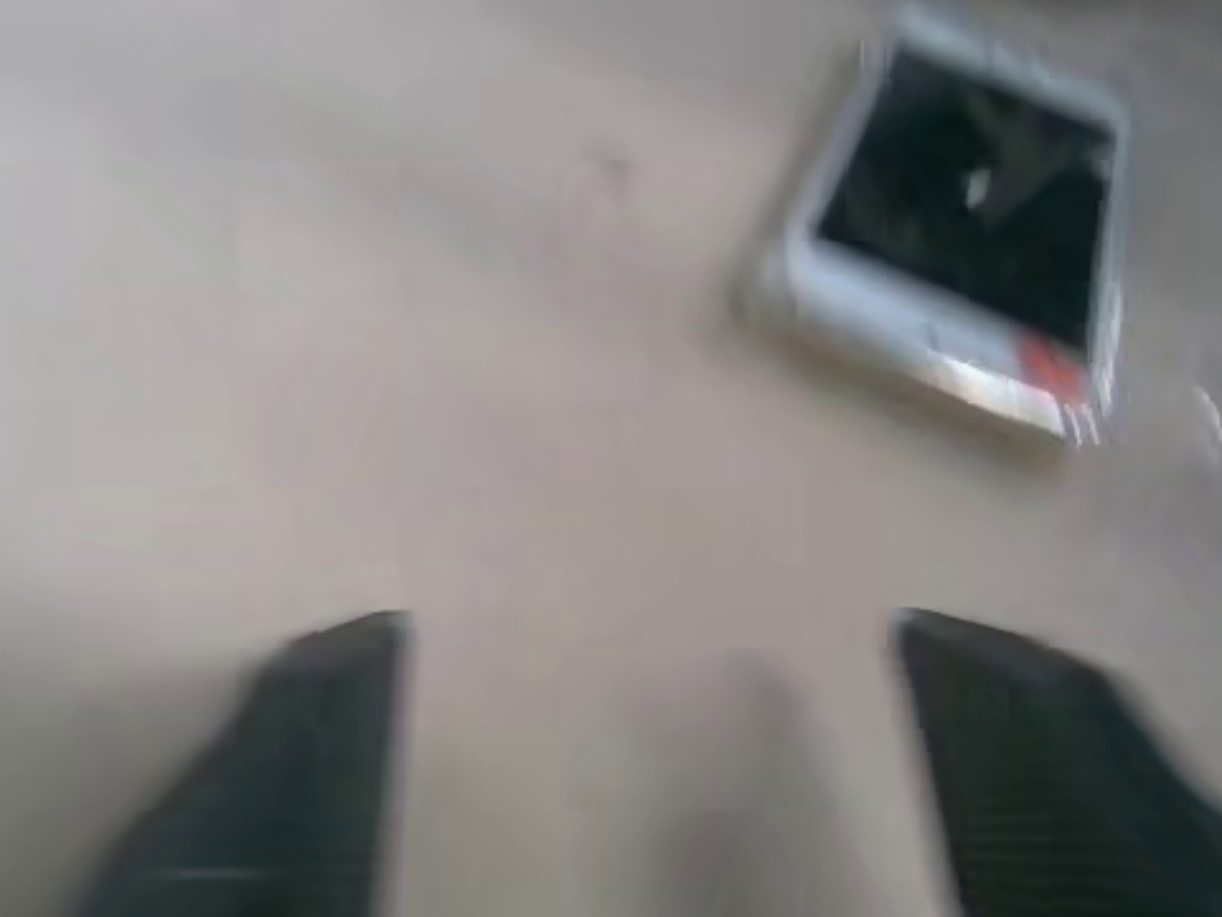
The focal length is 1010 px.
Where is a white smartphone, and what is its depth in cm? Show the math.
Pixel: (948, 250)
Opposite edges: (821, 153), (1119, 284)
Size in pixels = √((1119 − 821)² + (284 − 153)²) = 326 px
Actual size ≈ 6.0 cm
Distance from the camera = focal length × actual size ÷ size in pixels = 1010 × 6.0 ÷ 326 = 18.6 cm
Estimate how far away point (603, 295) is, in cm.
16.3
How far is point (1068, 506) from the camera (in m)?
0.15
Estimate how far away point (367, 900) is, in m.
0.08
